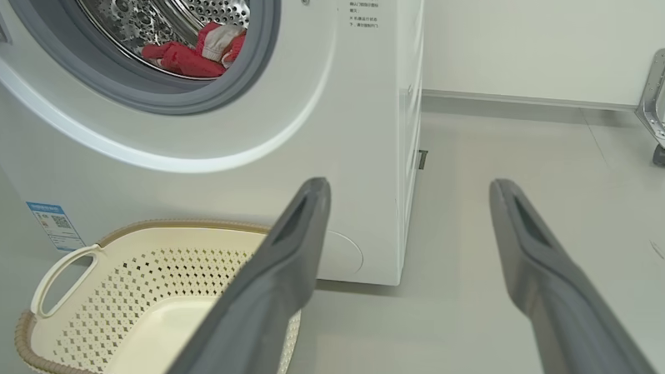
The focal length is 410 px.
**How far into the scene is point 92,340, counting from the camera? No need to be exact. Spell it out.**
five hundred fifty millimetres

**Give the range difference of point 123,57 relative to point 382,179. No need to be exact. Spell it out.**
seventy-four millimetres

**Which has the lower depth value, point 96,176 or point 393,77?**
point 393,77

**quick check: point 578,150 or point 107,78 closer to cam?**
point 107,78

